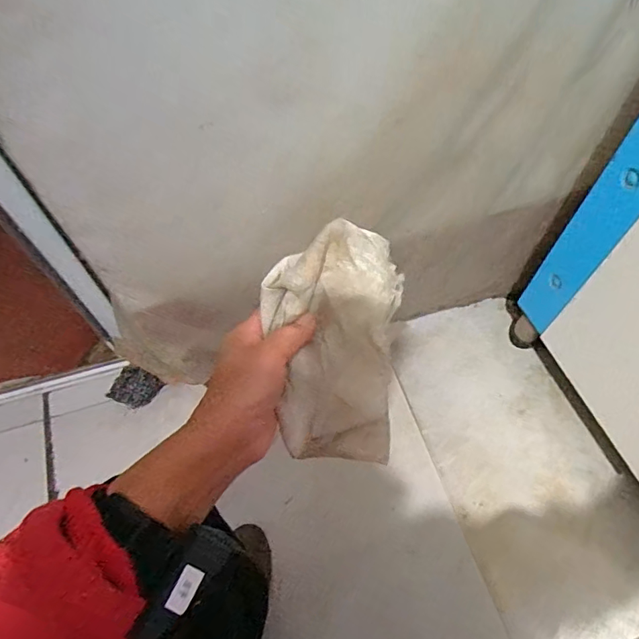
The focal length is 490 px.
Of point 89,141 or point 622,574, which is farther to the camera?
point 622,574

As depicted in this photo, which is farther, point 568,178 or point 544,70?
point 568,178

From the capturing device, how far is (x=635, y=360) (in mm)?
655

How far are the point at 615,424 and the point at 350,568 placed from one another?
0.460 meters

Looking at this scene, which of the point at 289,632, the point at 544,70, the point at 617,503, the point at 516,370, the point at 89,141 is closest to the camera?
the point at 89,141

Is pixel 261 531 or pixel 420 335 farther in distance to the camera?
pixel 420 335

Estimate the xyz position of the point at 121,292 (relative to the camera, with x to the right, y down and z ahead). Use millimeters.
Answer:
(-242, -33, 610)

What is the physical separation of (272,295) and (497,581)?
2.081 feet

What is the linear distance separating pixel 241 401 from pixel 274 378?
0.091ft

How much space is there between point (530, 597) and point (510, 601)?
32 millimetres

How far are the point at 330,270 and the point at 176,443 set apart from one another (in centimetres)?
16.3

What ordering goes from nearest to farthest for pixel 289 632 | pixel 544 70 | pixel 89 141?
pixel 89 141 < pixel 544 70 < pixel 289 632

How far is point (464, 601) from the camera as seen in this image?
28.00 inches

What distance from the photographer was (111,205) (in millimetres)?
487

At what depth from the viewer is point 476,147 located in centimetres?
59.4

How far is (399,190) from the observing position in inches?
22.81

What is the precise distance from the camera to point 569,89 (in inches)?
22.75

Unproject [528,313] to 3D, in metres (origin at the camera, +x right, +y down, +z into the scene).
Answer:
(0.365, -0.009, 0.849)

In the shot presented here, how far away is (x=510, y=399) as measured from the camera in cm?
87.4

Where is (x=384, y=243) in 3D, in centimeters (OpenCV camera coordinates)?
(5.3, -6.0, 39.8)

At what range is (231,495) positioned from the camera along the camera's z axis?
0.751 meters

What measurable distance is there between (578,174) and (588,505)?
52.1 centimetres

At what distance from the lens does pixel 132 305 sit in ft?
2.096
